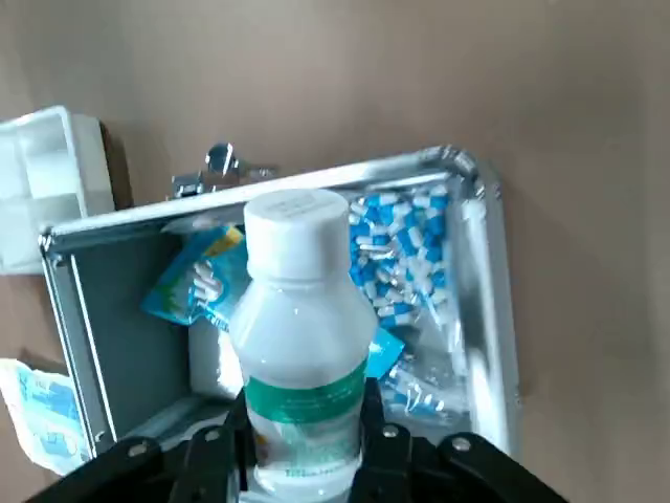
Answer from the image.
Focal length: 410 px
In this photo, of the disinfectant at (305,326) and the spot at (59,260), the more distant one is the spot at (59,260).
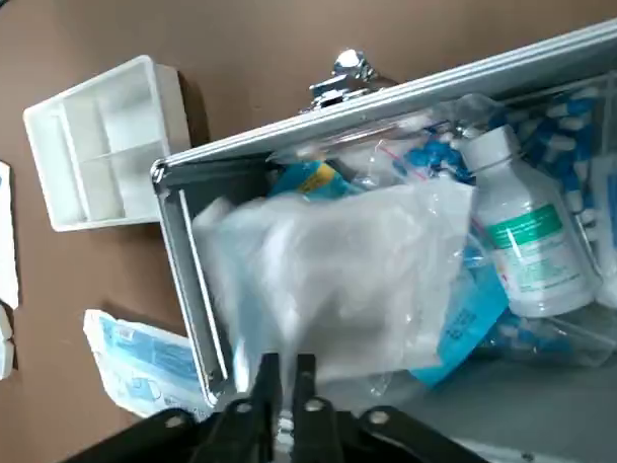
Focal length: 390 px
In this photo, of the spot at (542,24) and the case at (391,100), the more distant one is the spot at (542,24).
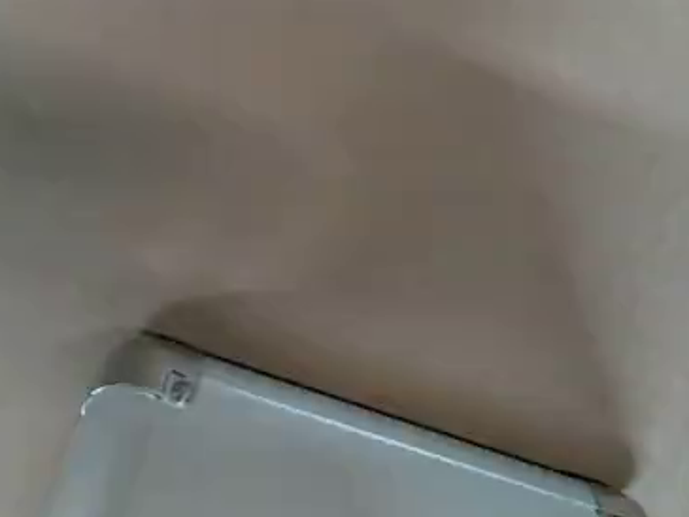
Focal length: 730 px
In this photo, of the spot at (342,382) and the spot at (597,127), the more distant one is the spot at (342,382).
